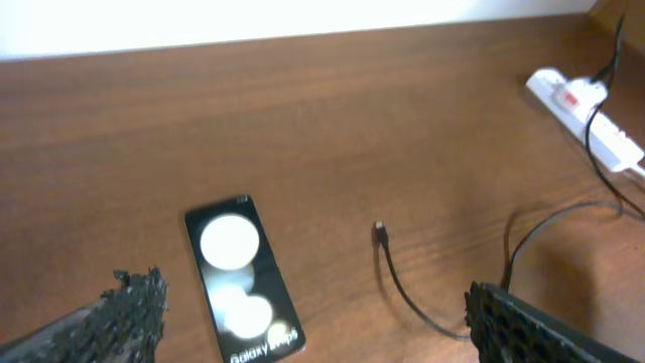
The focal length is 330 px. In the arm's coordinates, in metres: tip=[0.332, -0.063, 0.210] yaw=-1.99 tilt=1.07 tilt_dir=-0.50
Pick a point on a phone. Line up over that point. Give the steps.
Phone: at (256, 322)
Where the gripper would land: below the picture
Gap right in the picture ≈ -0.026 m
Gap up in the picture ≈ 0.039 m
Picture right, in the arm's axes = (cos(yaw), sin(yaw)) = (cos(-1.99), sin(-1.99)) = (-0.407, -0.913)
Picture up, in the arm's axes = (-sin(yaw), cos(yaw)) = (0.913, -0.407)
Move = gap right * picture right + gap up * picture up = -0.026 * (-0.407, -0.913) + 0.039 * (0.913, -0.407) = (0.046, 0.008) m
New position = tip + move = (0.332, -0.063) + (0.046, 0.008) = (0.378, -0.055) m
Distance to move = sqrt(0.046^2 + 0.008^2) = 0.047 m
Already lined up (within 0.02 m)? 0.047 >= 0.02, so no
